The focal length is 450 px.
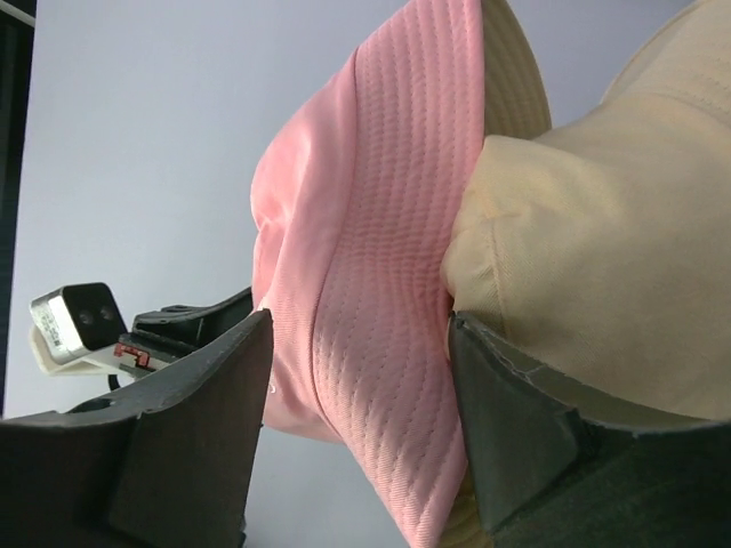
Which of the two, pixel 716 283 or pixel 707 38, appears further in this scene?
pixel 707 38

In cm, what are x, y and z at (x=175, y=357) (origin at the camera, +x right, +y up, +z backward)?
(-10.3, -4.5, -24.0)

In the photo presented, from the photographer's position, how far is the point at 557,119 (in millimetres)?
620

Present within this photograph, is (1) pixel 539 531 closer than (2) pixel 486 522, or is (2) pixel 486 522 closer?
(1) pixel 539 531

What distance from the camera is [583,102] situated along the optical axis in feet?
2.013

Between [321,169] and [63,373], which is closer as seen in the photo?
[321,169]

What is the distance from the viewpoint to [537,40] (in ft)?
1.992

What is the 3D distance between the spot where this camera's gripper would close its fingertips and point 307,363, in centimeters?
2.3

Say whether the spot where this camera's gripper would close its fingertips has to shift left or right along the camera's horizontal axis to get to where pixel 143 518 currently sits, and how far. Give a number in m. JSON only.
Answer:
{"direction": "left", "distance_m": 0.033}

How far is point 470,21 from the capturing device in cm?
15.1

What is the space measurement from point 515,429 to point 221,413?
0.204ft

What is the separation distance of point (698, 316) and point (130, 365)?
0.252 metres

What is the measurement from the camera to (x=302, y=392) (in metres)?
0.166

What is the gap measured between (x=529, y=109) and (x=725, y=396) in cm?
11.7

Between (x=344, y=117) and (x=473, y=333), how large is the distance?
92mm

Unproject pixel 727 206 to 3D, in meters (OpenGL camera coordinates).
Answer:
(0.104, 0.020, -0.126)

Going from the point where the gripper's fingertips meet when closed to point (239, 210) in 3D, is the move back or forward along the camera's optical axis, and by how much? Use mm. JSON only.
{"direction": "forward", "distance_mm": 519}

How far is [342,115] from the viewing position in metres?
0.164

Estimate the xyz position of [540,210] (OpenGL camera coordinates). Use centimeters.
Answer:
(5.4, 2.0, -13.6)

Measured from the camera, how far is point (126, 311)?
70.4 cm

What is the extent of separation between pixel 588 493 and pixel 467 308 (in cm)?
8.2

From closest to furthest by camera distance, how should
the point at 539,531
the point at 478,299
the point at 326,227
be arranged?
1. the point at 539,531
2. the point at 478,299
3. the point at 326,227

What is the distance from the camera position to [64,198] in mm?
691

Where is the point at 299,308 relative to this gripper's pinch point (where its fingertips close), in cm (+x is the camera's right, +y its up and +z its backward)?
(-2.1, 0.5, -0.7)

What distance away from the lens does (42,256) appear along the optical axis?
27.90 inches

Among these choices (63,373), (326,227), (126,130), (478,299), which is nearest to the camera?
(478,299)

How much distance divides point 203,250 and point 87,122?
0.261m
